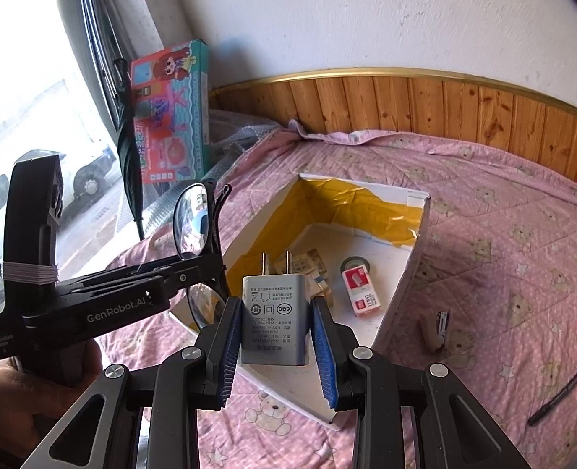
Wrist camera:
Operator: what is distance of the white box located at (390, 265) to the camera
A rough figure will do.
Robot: 0.40 metres
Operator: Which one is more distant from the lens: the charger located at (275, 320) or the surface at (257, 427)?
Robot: the surface at (257, 427)
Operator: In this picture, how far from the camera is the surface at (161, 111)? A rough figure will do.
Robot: 0.72 metres
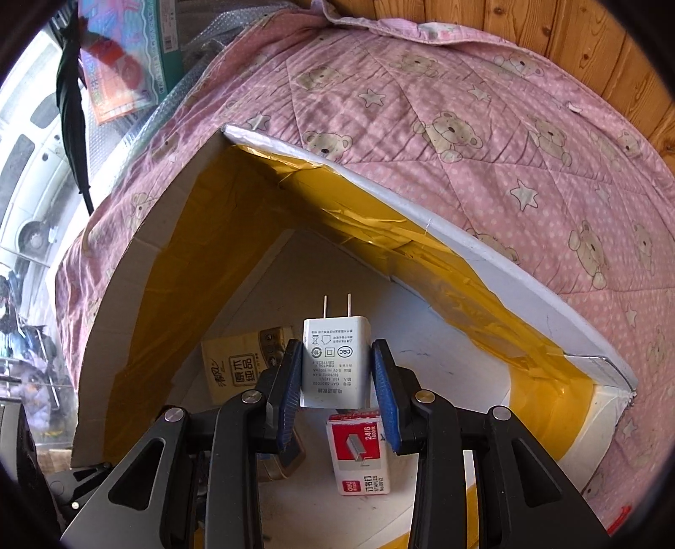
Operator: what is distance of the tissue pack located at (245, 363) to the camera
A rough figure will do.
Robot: 0.17 metres
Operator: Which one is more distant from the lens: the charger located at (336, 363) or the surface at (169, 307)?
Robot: the surface at (169, 307)
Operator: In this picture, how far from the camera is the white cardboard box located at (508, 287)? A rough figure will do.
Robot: 0.07 metres
